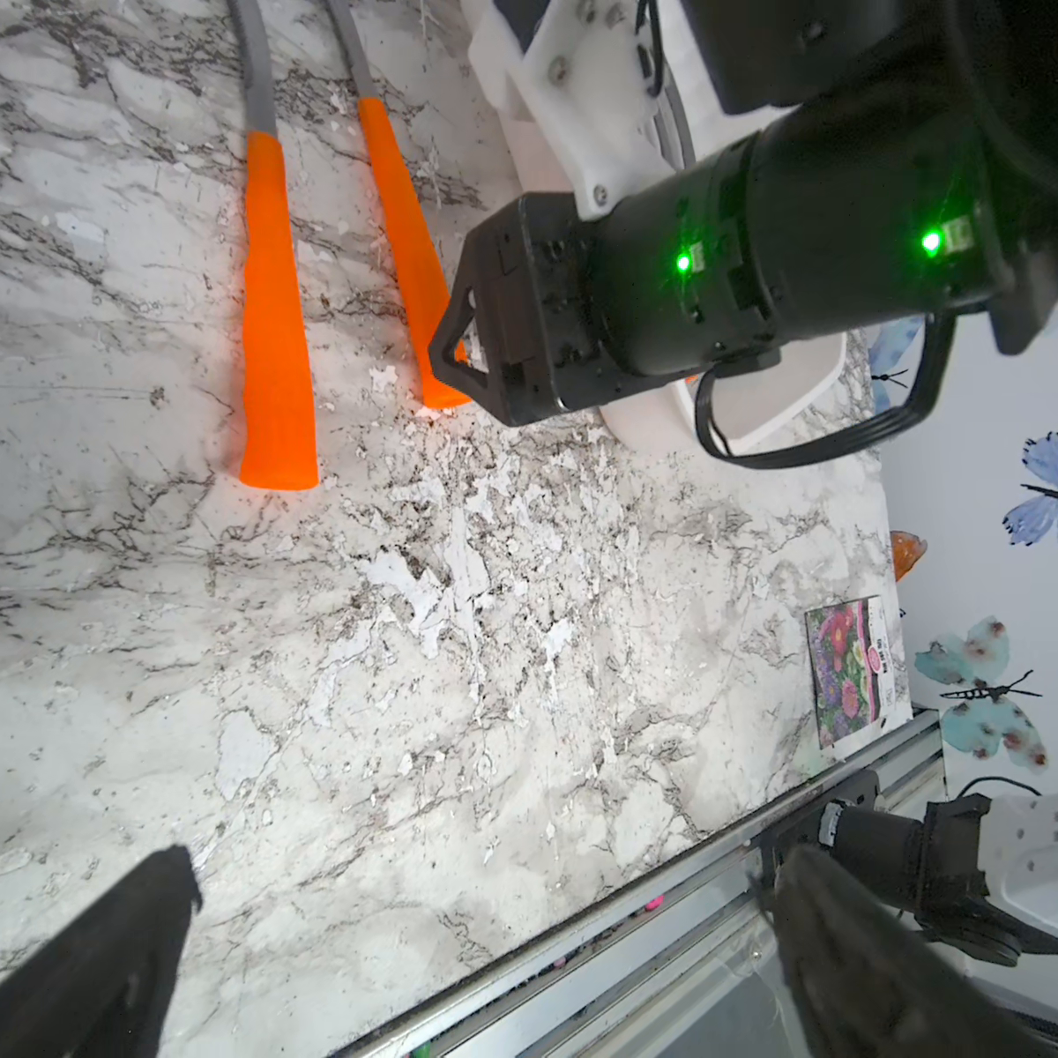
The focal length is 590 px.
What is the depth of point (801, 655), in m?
0.52
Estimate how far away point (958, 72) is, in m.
0.11
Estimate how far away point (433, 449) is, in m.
0.30
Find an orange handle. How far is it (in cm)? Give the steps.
Pixel: (280, 460)
Edges: (279, 489), (286, 188)
Size in pixels = √((286 − 279)² + (489 − 188)²) = 301 px
True size ≈ 12.5 cm
Distance = focal length × true size / size in pixels = 590 × 12.5 / 301 = 24.5 cm
